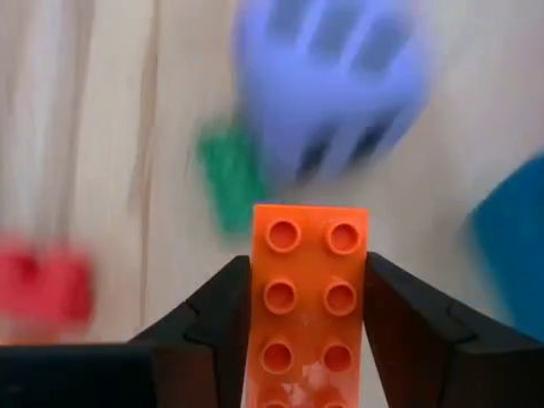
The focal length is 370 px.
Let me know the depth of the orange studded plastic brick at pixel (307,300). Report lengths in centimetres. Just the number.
9.7
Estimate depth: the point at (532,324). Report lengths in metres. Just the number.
0.182
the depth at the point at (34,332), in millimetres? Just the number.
196
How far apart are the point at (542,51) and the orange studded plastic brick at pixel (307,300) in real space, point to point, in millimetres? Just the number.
263
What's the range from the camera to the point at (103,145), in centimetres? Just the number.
22.6
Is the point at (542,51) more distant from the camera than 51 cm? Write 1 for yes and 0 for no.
0
